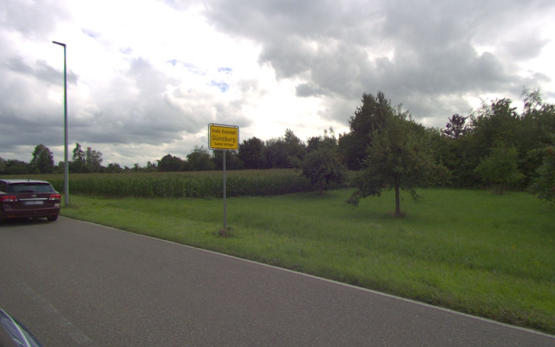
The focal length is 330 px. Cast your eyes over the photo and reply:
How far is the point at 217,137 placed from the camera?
8965 millimetres

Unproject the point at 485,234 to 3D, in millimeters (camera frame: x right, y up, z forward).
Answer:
(6999, -1989, 11080)

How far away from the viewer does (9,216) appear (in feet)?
31.1

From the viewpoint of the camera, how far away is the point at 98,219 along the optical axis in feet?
40.6

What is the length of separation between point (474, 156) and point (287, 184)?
81.7 ft

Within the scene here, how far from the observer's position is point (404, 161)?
1571 cm

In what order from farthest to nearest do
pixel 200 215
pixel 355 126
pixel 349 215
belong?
1. pixel 355 126
2. pixel 349 215
3. pixel 200 215

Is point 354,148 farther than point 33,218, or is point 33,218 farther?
point 354,148

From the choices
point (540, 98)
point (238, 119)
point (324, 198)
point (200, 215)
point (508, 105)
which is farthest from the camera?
point (508, 105)

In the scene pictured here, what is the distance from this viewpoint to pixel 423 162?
14.6m

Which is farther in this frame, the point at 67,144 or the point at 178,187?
the point at 178,187

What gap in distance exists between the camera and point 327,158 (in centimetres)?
2929

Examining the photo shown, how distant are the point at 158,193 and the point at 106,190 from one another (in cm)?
702

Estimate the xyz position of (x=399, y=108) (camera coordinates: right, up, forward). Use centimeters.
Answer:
(583, 302, 1576)

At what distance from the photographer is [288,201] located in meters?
28.2

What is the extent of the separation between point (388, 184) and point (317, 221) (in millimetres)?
4826

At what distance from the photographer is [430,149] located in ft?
55.3

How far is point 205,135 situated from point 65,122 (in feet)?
39.3

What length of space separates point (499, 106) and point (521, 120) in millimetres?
6603

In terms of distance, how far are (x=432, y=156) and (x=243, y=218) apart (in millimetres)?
9790

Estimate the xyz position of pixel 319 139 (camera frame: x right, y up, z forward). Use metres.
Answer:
(9.53, 7.61, 75.55)

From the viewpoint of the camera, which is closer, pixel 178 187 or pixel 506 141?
pixel 178 187

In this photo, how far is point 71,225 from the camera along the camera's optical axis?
11.3 metres
